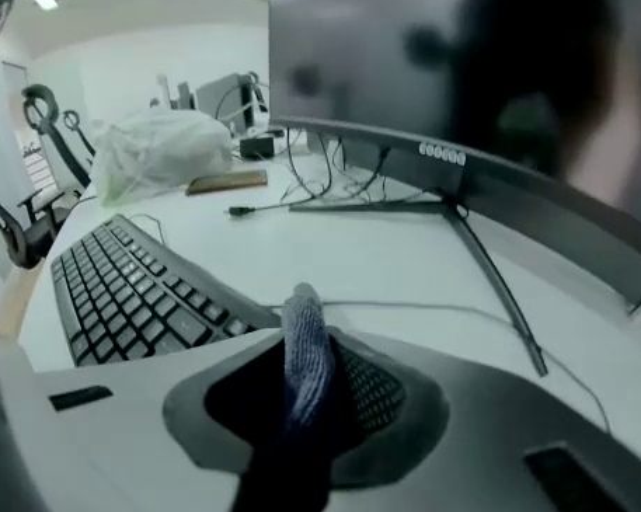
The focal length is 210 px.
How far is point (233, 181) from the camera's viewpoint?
35.8 centimetres

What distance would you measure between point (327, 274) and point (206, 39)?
410.1 centimetres

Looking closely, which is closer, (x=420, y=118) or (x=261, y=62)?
(x=420, y=118)

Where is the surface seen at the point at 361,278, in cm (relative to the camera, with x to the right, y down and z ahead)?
(3.7, 2.1, 19.5)

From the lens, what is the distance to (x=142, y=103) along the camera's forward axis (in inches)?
79.48

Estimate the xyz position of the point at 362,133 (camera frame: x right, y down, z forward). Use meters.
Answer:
(0.048, -0.135, 0.209)

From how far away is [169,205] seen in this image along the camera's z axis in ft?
1.01

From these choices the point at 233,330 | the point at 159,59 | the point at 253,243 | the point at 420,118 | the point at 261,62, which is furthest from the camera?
the point at 261,62

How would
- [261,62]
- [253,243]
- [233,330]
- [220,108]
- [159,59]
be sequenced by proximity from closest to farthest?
[233,330] < [253,243] < [220,108] < [159,59] < [261,62]

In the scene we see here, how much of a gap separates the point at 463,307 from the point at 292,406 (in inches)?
6.18

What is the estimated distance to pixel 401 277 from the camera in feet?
0.64

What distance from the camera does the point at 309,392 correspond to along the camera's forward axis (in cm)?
8.3

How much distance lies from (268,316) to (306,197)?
0.22 m

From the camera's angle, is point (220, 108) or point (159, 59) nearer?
point (220, 108)

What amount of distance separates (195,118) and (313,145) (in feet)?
0.87

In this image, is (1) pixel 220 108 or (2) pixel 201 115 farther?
(1) pixel 220 108

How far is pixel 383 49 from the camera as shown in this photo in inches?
5.53

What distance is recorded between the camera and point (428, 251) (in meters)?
0.22

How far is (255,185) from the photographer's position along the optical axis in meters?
0.36

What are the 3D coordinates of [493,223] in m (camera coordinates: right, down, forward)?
(0.240, -0.037, 0.247)

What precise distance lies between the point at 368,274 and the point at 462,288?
0.09 meters

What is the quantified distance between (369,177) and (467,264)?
245mm

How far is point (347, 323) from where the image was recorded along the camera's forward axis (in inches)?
6.33
